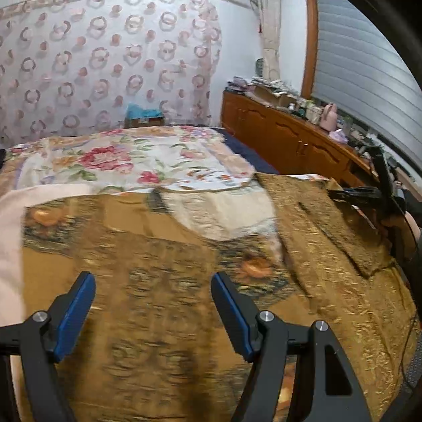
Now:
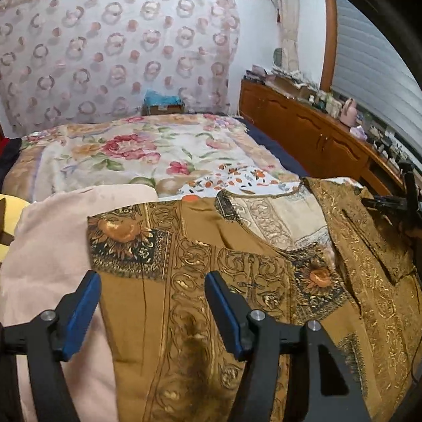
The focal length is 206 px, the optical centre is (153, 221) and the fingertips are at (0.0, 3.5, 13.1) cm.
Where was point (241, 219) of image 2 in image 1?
[169, 211]
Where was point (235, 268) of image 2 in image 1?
[149, 252]
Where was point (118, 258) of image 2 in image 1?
[39, 238]
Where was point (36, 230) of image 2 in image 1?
out of view
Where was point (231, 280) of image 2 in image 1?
[142, 263]
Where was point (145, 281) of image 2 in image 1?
[57, 256]
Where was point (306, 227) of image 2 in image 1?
[247, 218]
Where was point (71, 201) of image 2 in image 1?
[19, 197]
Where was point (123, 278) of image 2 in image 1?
[40, 253]
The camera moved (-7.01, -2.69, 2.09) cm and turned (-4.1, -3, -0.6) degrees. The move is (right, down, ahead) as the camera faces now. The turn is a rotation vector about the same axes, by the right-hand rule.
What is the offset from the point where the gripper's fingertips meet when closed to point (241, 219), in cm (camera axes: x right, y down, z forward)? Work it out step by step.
In image 1: (169, 211)
Lens distortion: too large to triangulate
Depth ≈ 22.9 cm
Right of the camera ≈ 10.4 cm
Down from the camera ≈ -0.2 cm
Offset = (right, down, depth) - fingertips = (10.4, -0.2, 22.9) - (0.0, 3.5, 13.1) = (10.4, -3.7, 9.8) cm
Between the fingers? no
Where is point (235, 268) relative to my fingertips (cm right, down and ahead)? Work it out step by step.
In image 1: (149, 252)
Lens distortion: too large to triangulate
Depth ≈ 17.7 cm
Right of the camera ≈ 7.6 cm
Down from the camera ≈ 4.3 cm
Offset = (right, down, depth) - fingertips = (7.6, 4.3, 17.7) - (0.0, 3.5, 13.1) = (7.6, 0.8, 4.6) cm
Between the fingers? no
